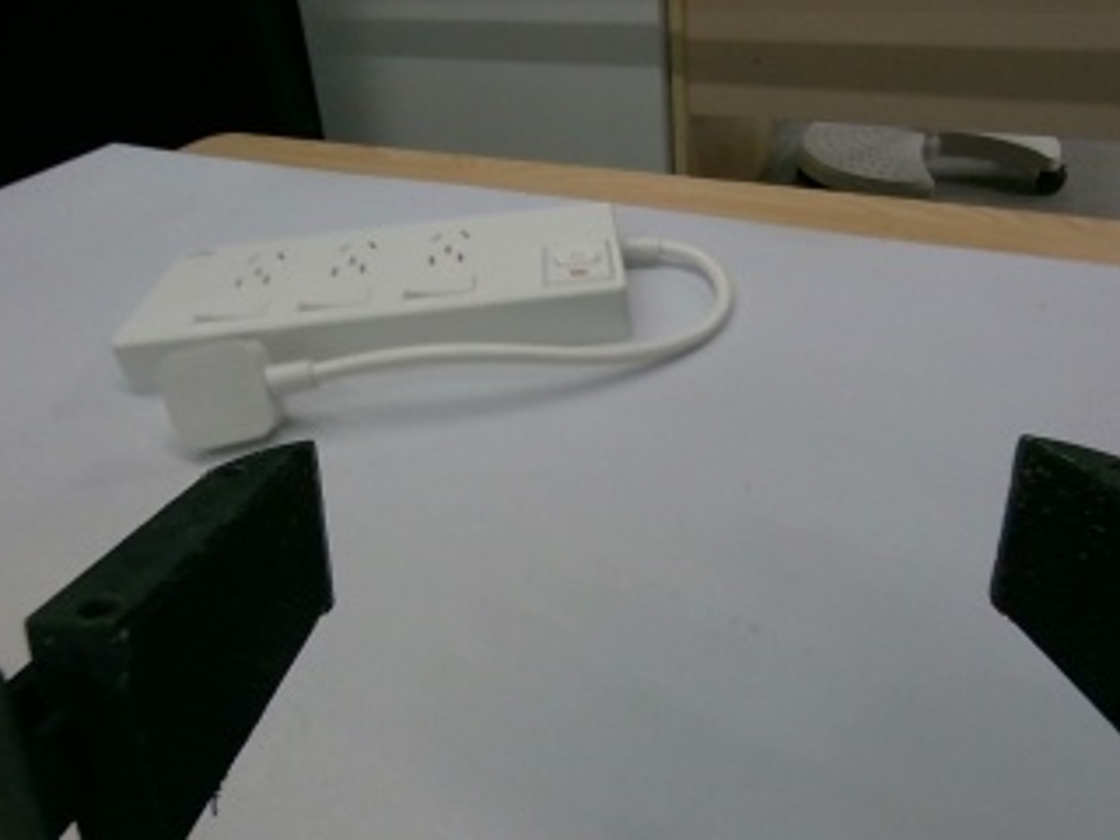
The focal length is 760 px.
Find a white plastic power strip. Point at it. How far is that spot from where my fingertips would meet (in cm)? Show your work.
Where the fingertips would meet: at (653, 464), depth ≈ 11.2 cm
White plastic power strip: at (509, 278), depth ≈ 31.4 cm
Forward = object depth − fingertip depth = 31.4 − 11.2 = 20.2 cm
Right of the fingertips ≈ -4.4 cm
Down from the fingertips ≈ -6.5 cm
Total distance = √(forward² + right² + down²) = √(20.2² + (-4.4)² + (-6.5)²) = 21.7 cm
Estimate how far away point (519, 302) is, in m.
0.30
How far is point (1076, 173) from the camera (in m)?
1.86
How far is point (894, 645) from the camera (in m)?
0.19
